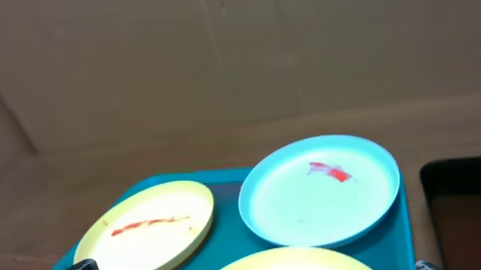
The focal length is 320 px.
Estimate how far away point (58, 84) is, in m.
0.803
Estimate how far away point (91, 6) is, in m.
0.659
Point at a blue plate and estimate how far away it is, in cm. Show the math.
Position in the image: (319, 192)
Endpoints: (240, 191), (398, 191)
Span in the image = 398 - 240 = 158 px
Physical span ≈ 18.4 cm
Distance = focal length · physical span / span in the image = 320 · 18.4 / 158 = 37.3 cm
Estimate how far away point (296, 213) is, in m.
0.373
